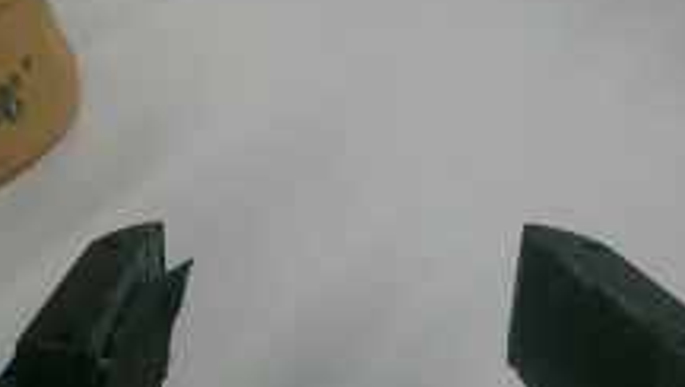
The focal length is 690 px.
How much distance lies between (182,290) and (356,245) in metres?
0.068

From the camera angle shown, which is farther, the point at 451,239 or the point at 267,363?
the point at 451,239

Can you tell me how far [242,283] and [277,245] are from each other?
0.017m

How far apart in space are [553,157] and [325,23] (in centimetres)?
9.6

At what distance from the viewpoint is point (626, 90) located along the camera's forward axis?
0.867 feet

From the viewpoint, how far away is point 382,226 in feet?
0.704

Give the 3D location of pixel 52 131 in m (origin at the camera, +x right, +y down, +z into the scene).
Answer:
(-0.089, -0.019, 0.206)

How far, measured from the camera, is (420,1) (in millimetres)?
276

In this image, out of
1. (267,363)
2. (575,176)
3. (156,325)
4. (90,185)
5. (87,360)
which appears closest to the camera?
(87,360)

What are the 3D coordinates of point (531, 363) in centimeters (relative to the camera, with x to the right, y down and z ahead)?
(2.6, 2.3, 9.6)

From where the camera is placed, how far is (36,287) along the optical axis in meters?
0.186

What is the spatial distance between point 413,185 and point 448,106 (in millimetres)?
38

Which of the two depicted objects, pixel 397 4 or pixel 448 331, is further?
pixel 397 4

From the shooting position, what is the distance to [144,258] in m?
0.091

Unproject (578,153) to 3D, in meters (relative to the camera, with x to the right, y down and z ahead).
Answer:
(0.080, -0.013, 0.243)

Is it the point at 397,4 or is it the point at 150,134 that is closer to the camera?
the point at 150,134

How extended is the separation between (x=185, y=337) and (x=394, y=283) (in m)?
0.063

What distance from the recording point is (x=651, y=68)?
0.895 ft

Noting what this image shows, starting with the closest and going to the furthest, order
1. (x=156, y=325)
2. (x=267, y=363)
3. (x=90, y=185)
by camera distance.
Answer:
(x=156, y=325) → (x=267, y=363) → (x=90, y=185)

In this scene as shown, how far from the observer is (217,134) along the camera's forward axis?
0.226m

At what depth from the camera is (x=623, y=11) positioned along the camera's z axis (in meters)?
0.290

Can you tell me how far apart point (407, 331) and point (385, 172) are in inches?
2.18

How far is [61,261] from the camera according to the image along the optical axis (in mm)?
191
